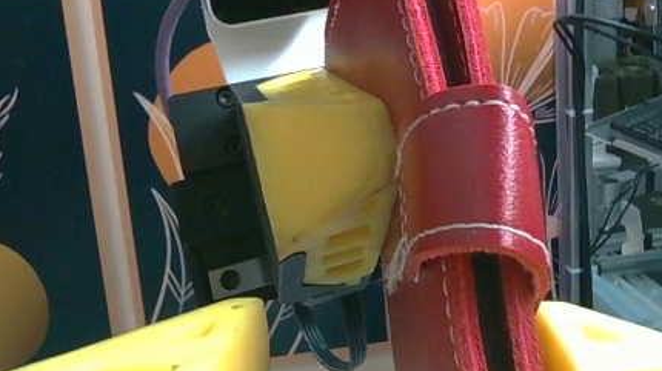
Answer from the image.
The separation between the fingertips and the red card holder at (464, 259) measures 1.9 centimeters.
